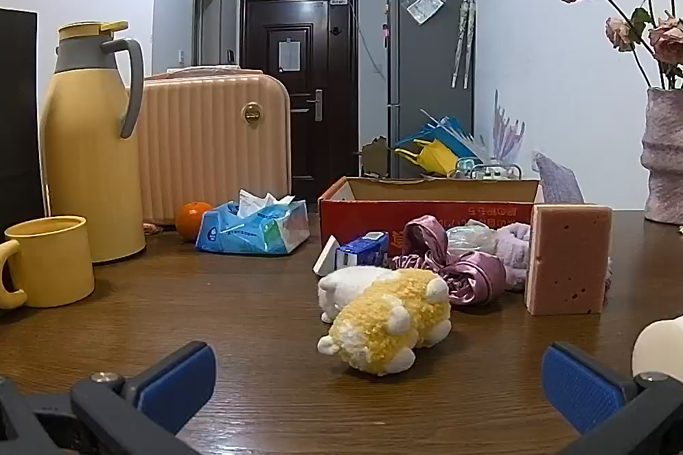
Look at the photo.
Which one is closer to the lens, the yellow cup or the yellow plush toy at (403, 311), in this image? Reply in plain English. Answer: That's the yellow plush toy.
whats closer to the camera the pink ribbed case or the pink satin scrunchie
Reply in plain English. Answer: The pink satin scrunchie is in front.
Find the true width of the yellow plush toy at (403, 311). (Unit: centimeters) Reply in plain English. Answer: Looks like 5.5 cm.
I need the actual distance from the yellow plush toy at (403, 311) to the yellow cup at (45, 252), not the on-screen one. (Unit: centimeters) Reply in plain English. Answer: Somewhere around 35.6 cm.
